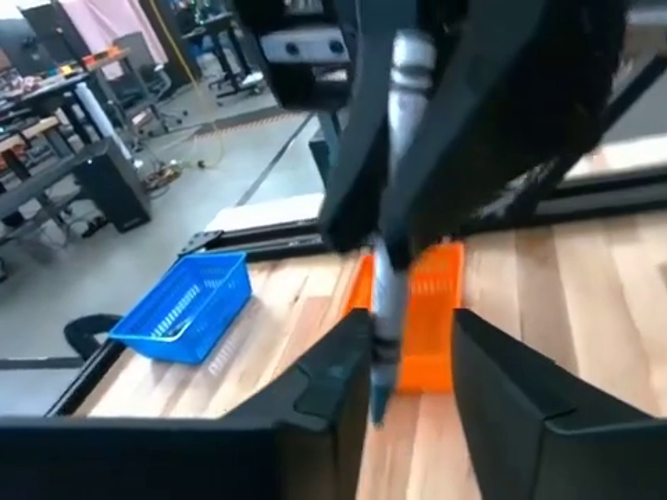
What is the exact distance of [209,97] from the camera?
5.821 metres

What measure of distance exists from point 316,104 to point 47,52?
14.864ft

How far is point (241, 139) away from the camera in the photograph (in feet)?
14.345

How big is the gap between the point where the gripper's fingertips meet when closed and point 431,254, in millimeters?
368

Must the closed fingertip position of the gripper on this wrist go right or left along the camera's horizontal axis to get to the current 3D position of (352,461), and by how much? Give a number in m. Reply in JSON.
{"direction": "left", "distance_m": 0.017}

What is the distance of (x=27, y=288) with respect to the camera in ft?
10.547

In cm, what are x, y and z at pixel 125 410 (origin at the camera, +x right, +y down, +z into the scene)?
(-22.9, 17.8, 51.7)

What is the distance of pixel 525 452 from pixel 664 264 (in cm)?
45.6

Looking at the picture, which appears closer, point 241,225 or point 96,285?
point 241,225

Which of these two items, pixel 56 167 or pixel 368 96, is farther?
pixel 56 167

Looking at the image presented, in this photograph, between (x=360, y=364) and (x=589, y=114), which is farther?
(x=589, y=114)

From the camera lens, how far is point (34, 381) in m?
2.266

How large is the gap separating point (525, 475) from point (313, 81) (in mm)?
162

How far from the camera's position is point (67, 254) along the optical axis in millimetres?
3487

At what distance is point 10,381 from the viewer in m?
2.340

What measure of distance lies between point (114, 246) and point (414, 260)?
140.64 inches

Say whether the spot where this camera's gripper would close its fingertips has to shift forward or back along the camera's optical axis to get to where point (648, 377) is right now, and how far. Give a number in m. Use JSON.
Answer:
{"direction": "forward", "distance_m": 0.220}

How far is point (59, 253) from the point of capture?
11.702 ft

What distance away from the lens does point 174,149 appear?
474.4 centimetres

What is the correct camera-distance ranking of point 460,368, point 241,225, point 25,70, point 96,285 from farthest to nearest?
point 25,70
point 96,285
point 241,225
point 460,368

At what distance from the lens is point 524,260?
485mm

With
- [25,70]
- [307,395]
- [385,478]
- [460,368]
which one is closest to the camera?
[307,395]

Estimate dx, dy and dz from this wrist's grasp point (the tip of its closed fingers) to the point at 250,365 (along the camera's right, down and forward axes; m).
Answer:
(-0.110, 0.108, 0.396)

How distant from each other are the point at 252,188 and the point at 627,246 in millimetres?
2986

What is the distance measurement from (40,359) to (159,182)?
6.553 feet

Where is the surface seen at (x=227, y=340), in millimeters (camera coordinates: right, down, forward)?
(-126, 110, 554)

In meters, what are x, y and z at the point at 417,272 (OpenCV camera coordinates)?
(0.092, 0.025, 0.482)
